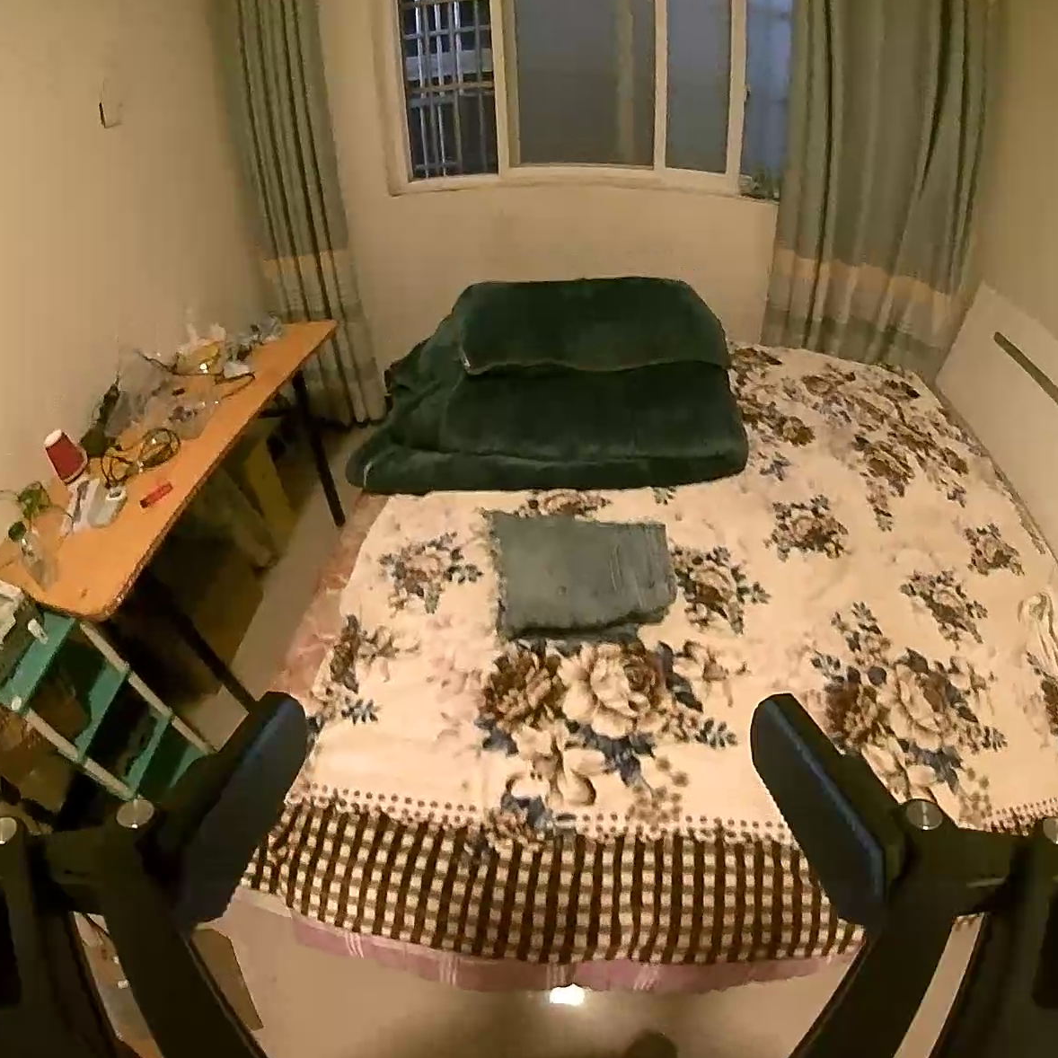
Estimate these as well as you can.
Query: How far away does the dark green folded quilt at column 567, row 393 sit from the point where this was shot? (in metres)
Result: 1.322 m
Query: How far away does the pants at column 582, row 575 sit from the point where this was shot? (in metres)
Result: 1.005 m
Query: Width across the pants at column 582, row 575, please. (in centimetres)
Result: 32.1 cm
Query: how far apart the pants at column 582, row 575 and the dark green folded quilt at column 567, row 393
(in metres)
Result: 0.522 m
